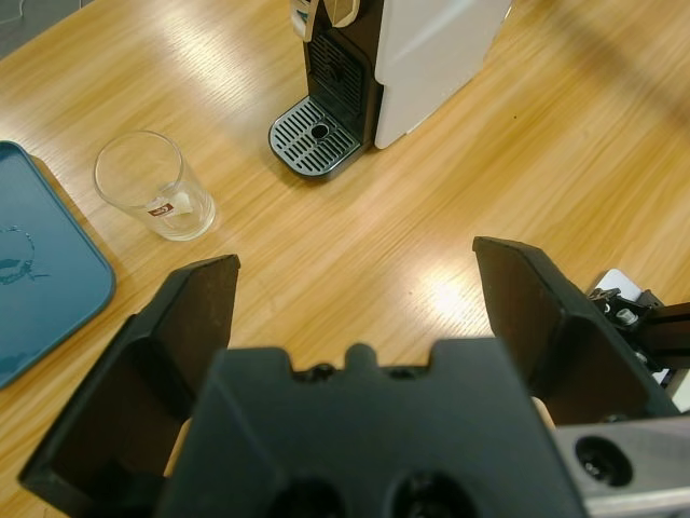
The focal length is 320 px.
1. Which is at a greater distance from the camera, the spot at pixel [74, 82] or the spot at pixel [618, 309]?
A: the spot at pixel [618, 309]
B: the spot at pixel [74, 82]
B
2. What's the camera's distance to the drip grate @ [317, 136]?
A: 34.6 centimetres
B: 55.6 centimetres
A
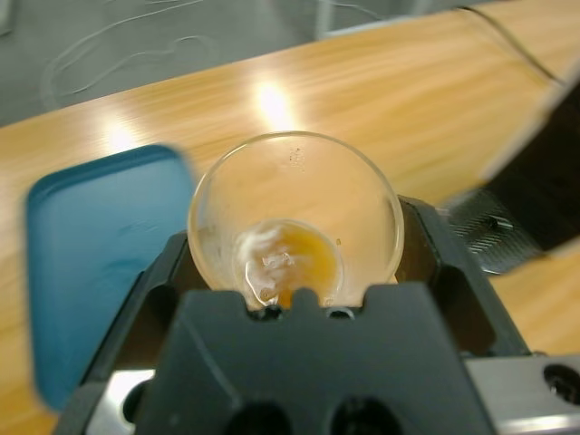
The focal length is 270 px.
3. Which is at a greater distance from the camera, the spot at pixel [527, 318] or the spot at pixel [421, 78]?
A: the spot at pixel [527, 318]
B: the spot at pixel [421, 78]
B
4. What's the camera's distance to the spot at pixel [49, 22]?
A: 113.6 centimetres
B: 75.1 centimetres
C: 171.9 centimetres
C
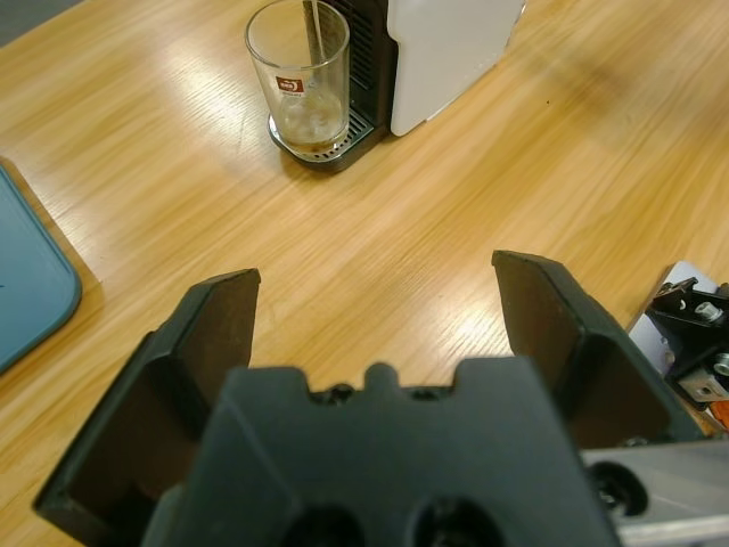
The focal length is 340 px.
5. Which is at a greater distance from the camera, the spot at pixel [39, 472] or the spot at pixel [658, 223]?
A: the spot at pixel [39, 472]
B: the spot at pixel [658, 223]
B
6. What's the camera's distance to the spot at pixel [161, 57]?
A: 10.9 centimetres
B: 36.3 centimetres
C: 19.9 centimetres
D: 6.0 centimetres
B
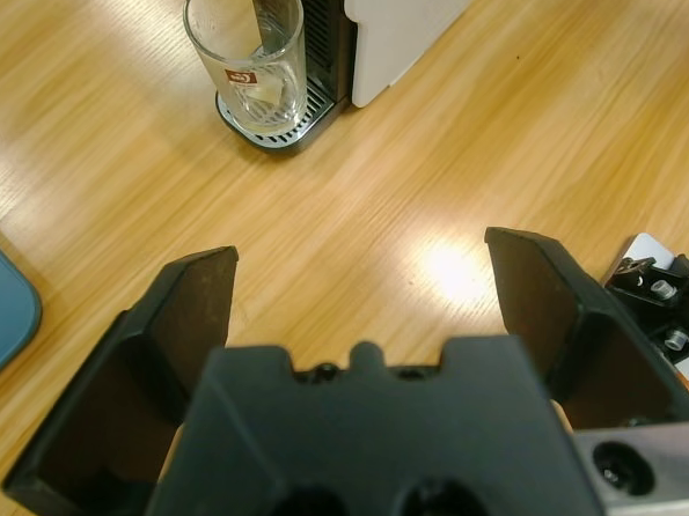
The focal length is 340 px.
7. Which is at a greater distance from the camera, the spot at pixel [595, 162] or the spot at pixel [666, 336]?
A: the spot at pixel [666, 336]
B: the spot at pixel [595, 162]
B
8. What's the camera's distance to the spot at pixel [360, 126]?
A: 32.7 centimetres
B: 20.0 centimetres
A
